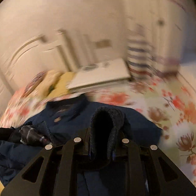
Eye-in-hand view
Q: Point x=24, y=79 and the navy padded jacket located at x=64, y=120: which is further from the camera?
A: Point x=24, y=79
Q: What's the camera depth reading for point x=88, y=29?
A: 758 mm
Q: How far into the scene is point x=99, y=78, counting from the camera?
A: 709 mm
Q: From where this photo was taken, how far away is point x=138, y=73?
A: 670 mm
